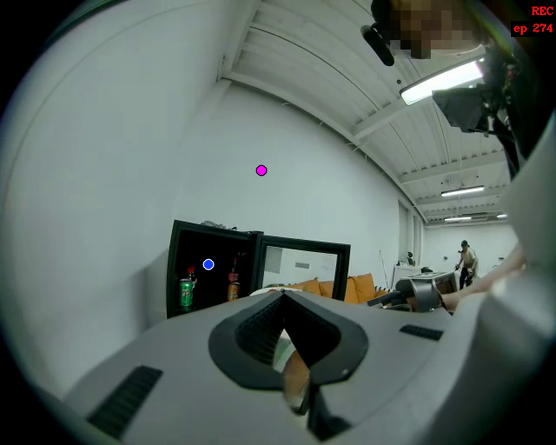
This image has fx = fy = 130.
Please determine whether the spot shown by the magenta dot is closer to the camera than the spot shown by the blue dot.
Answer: No
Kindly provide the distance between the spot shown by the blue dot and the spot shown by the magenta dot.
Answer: It comes to 94 cm.
